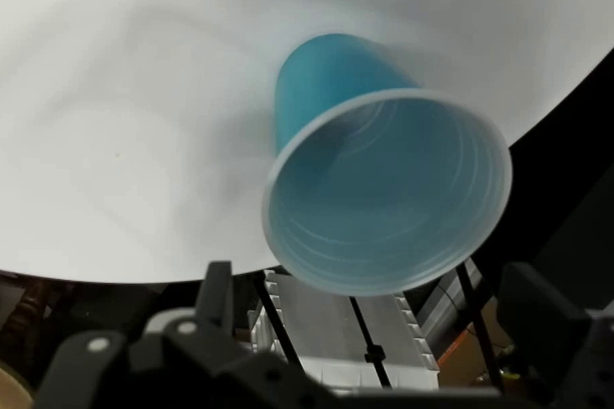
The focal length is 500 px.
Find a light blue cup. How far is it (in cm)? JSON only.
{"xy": [385, 195], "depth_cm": 25.1}
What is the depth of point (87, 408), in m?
0.088
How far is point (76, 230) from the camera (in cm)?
32.7
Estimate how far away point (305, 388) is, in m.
0.088
